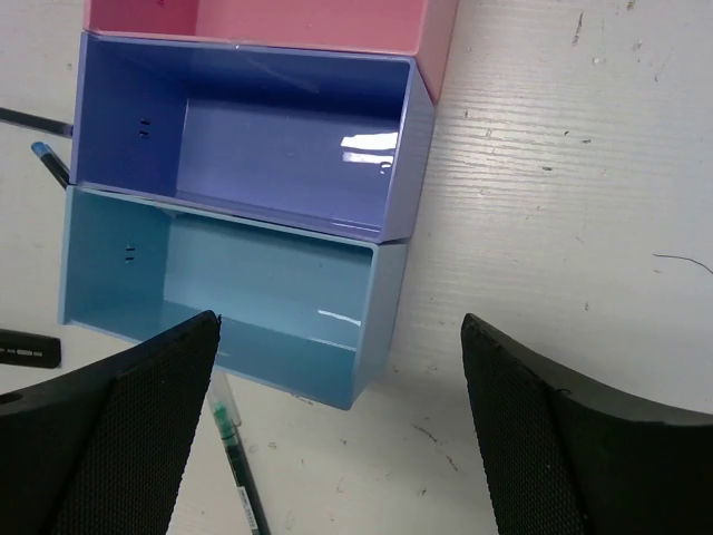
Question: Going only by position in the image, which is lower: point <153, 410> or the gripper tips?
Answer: Point <153, 410>

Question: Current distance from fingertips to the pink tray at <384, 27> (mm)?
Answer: 177mm

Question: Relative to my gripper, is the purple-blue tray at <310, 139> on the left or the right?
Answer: Left

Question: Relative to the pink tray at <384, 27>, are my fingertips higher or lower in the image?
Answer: Lower

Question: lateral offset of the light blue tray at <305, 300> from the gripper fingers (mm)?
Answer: 25mm to the left

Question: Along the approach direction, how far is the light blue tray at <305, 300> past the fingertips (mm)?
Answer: 74mm

